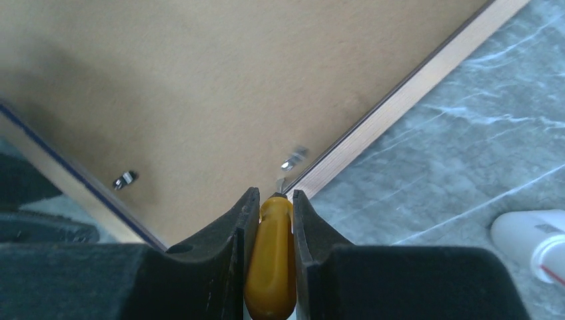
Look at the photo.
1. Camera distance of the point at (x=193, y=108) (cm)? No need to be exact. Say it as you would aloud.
twenty-one centimetres
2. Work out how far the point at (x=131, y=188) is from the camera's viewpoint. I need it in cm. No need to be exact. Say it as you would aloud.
twenty-two centimetres
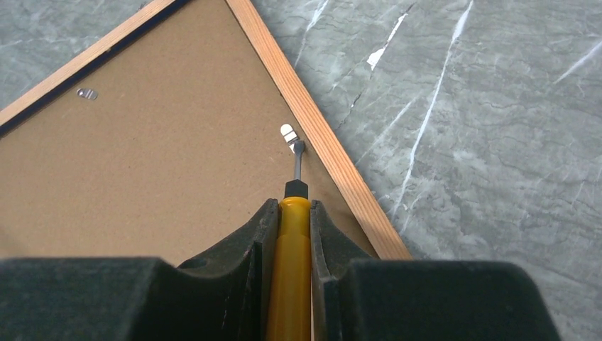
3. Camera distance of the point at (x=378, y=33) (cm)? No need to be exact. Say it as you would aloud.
twenty-one centimetres
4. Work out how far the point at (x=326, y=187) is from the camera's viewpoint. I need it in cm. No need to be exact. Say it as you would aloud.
nineteen centimetres
